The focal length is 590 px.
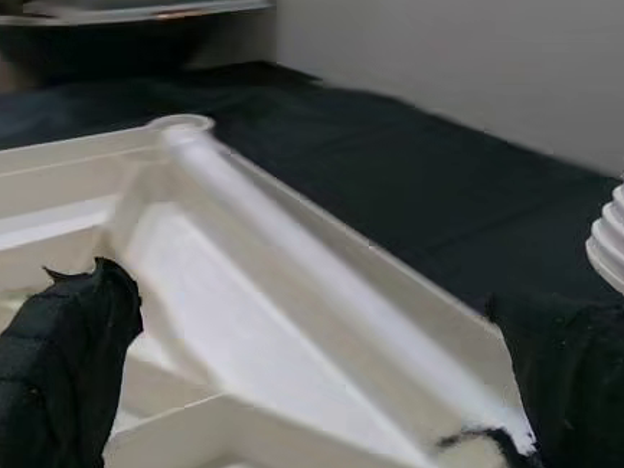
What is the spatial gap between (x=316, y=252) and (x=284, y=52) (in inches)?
23.73

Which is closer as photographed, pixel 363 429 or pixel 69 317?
pixel 69 317

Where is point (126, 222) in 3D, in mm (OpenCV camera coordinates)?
(-130, -8, 406)

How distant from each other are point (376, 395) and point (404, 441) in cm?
2.5

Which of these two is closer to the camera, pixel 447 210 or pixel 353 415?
pixel 353 415

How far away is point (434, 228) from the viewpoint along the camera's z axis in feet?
1.46

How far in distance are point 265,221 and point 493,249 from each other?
0.16m

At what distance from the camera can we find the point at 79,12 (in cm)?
73.8

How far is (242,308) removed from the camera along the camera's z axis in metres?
0.34

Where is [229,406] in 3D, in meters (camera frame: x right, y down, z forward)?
(-0.035, 0.074, 0.251)

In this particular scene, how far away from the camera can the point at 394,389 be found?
0.877 ft

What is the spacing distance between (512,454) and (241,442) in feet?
0.57

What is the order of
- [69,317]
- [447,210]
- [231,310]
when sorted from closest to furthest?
[69,317] < [231,310] < [447,210]

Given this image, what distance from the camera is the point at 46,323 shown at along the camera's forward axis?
2.94 inches

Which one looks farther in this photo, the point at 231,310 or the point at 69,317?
the point at 231,310

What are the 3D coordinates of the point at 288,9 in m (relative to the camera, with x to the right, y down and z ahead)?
(-0.034, -0.323, 0.842)

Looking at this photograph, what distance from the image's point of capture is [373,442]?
258mm

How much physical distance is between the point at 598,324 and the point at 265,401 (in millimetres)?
209

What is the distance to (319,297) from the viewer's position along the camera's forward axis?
31.1cm

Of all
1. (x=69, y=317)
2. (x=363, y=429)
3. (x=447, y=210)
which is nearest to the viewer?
(x=69, y=317)

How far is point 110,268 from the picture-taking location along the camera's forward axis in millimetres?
96

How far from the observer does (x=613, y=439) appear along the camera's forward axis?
7.4cm
